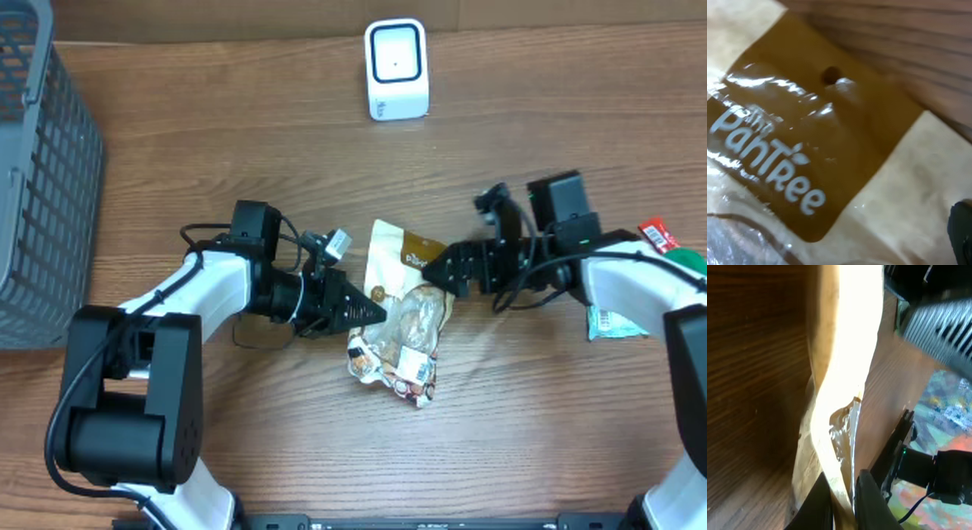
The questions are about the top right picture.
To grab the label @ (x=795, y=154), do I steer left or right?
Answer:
left
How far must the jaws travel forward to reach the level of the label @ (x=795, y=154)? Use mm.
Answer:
36
